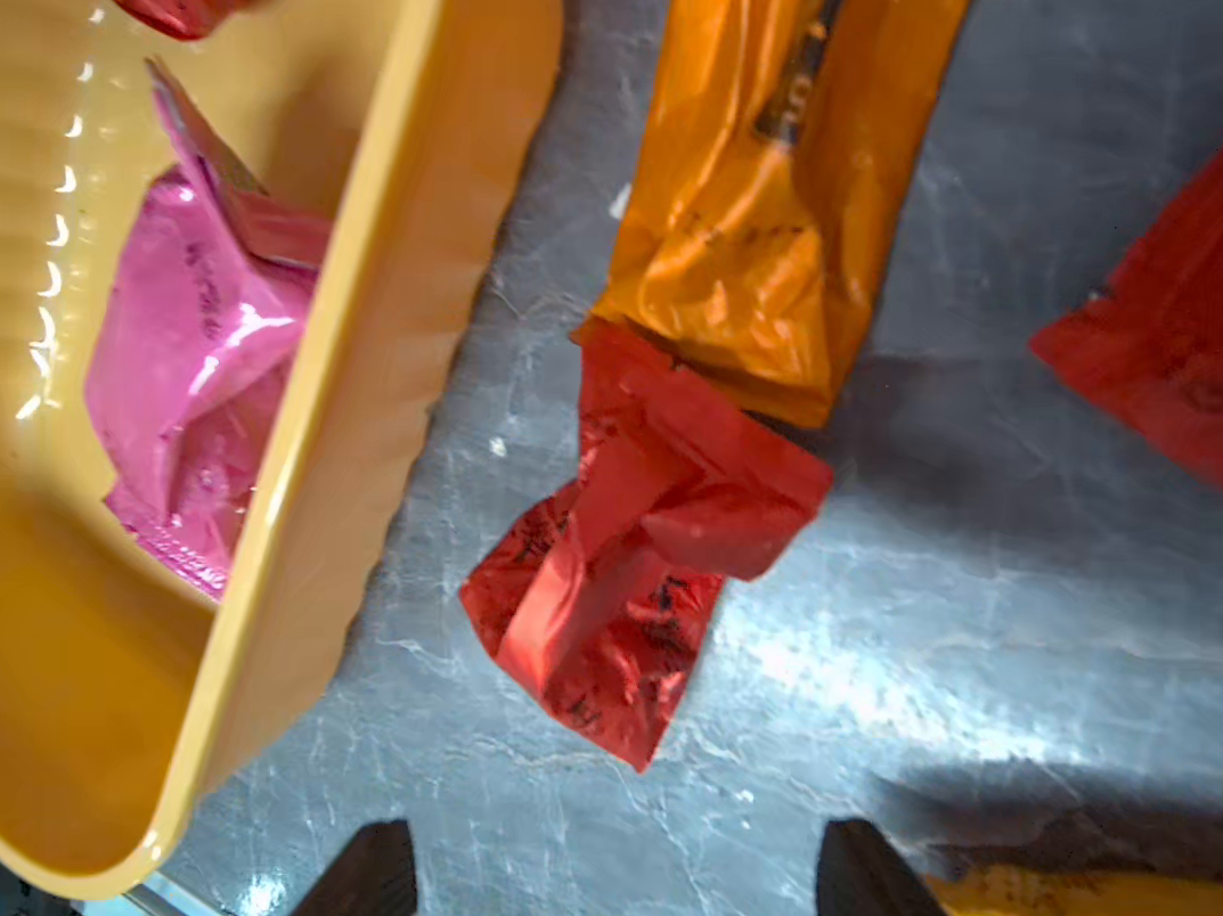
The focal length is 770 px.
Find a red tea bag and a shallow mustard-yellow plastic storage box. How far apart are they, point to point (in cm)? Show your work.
Red tea bag: pixel (689, 500), depth ≈ 13.4 cm
Shallow mustard-yellow plastic storage box: pixel (73, 695), depth ≈ 21.1 cm
Difference across the image ≈ 17.0 cm
Depth difference = 21.1 - 13.4 = 7.7 cm
Distance = sqrt(difference across the image^2 + depth difference^2) = sqrt(17.0^2 + 7.7^2) = 18.7 cm
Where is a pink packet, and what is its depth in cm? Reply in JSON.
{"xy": [202, 325], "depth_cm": 15.7}
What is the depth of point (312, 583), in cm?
16.2
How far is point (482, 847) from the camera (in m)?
0.207
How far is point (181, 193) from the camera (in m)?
0.159
